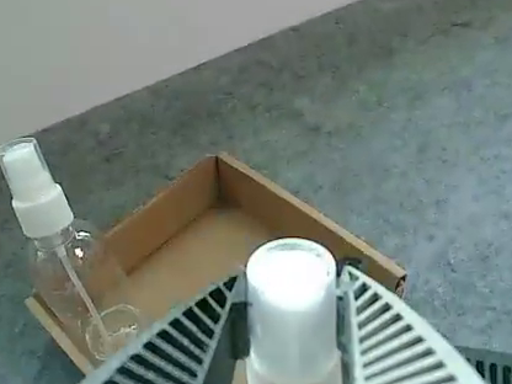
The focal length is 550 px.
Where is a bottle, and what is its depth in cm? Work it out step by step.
Position in the image: (79, 277)
Edges: (30, 267), (90, 227)
Span in pixels = sqrt((90 - 30)**2 + (267 - 227)**2) = 72 px
Actual span ~ 3.4 cm
Depth = focal length * actual span / span in pixels = 550 * 3.4 / 72 = 26.0 cm
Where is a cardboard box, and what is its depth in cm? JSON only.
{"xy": [197, 233], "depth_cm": 38.3}
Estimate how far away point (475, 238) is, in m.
0.364
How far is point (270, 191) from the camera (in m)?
0.353
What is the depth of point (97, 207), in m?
0.411
